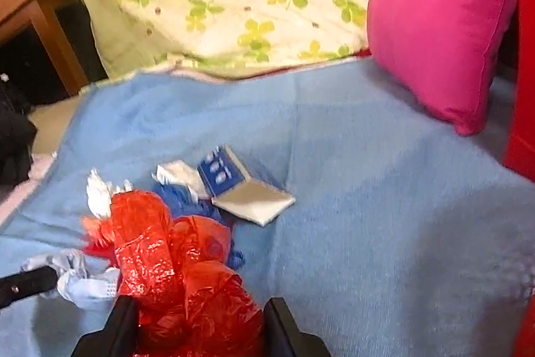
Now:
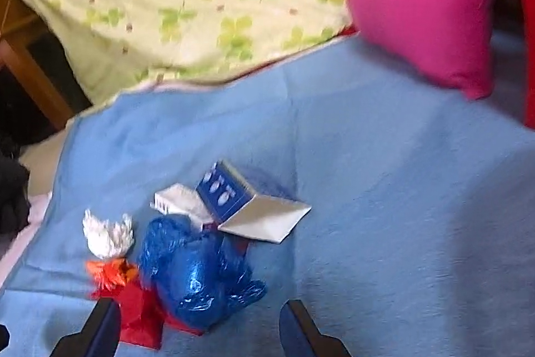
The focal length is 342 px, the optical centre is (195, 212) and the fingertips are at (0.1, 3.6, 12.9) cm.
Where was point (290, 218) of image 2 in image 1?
[276, 206]
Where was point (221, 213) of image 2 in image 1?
[217, 190]
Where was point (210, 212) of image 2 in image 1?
[207, 189]
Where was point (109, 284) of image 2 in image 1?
[103, 241]
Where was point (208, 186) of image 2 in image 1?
[208, 166]
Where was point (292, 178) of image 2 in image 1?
[284, 171]
